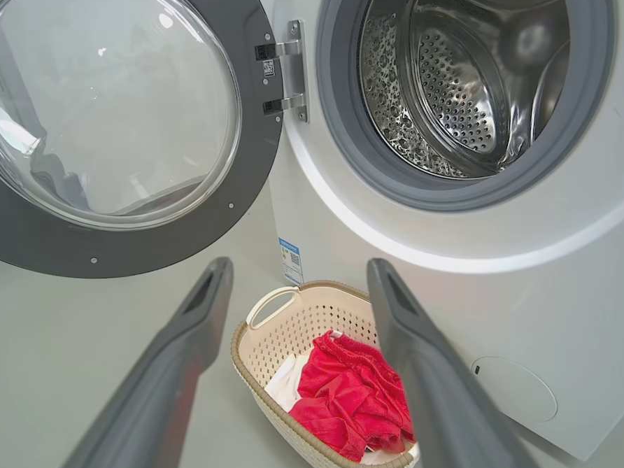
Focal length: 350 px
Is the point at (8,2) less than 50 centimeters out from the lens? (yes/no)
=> yes
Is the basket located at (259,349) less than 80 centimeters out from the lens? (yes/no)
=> yes
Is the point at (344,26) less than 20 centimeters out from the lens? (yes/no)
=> no
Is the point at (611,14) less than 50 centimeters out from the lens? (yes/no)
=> yes
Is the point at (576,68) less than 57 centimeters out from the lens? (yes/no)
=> yes
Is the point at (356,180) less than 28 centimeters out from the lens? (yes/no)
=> no
